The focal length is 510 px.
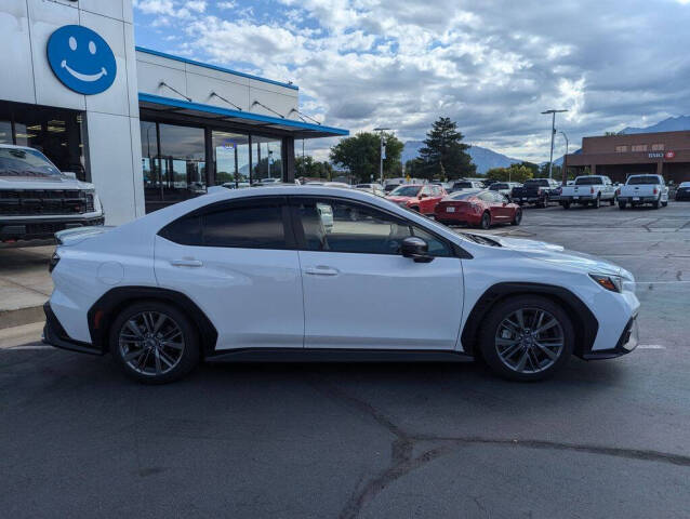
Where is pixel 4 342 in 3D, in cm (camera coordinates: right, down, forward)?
(-358, 87, 538)

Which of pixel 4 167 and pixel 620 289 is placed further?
pixel 4 167

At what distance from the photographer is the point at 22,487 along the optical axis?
9.08ft

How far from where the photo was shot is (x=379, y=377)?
4.30 metres

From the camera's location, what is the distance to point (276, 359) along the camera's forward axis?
402 cm

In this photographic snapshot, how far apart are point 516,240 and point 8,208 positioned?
26.9 feet

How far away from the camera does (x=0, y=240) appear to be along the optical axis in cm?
860

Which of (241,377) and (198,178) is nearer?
(241,377)

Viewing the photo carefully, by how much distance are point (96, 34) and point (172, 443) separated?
13476 mm

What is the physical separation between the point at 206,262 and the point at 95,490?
1.78 meters

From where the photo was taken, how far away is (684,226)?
60.2ft

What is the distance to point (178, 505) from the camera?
8.57 ft

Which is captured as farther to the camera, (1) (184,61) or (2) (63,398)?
(1) (184,61)

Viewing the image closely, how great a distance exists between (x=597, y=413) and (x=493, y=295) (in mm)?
1082

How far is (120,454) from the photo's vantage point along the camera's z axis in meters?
3.11

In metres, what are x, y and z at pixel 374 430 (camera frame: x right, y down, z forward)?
(0.20, 1.13, 3.38)

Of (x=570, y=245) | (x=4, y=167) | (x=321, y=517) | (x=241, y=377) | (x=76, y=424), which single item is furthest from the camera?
(x=570, y=245)

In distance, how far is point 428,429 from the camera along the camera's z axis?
3385 millimetres

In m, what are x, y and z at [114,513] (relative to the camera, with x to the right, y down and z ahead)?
(-1.15, 1.27, 2.55)

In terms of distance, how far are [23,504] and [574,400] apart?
3573 mm

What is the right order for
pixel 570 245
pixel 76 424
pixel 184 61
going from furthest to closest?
pixel 184 61 → pixel 570 245 → pixel 76 424

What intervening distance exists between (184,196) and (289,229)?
57.4 ft

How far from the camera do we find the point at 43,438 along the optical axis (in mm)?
3307
